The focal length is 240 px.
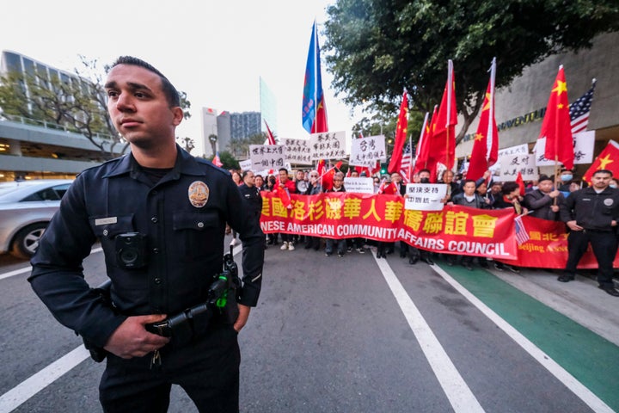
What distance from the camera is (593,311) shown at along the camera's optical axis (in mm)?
3275

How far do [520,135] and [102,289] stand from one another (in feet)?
57.9

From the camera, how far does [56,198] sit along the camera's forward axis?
5457mm

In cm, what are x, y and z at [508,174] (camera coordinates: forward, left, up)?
(585, -481, 78)

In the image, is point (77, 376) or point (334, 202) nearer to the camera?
point (77, 376)

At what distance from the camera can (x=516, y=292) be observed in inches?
150

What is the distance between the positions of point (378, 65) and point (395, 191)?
5218 mm

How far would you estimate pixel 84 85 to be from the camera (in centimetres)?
1653

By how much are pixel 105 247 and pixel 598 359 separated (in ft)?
13.7

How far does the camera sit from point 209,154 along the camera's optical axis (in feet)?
254

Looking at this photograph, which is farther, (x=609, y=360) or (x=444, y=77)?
(x=444, y=77)

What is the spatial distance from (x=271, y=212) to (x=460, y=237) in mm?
4351

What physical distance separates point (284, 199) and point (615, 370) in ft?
18.1

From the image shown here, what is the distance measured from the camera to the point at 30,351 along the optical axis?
2416 mm

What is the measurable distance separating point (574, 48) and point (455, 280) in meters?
10.7

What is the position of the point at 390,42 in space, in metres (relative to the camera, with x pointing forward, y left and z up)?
(8.42, -2.83, 5.70)

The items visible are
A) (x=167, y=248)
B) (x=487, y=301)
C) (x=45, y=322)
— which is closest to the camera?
(x=167, y=248)

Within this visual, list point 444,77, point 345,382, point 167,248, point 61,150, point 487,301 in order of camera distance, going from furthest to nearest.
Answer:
point 61,150, point 444,77, point 487,301, point 345,382, point 167,248

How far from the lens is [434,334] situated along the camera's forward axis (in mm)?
2709

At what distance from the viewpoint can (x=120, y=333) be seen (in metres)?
0.96

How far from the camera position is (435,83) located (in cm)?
962

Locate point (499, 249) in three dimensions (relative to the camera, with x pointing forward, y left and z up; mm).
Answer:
(4641, -3652, -816)

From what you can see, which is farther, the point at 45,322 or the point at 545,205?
the point at 545,205
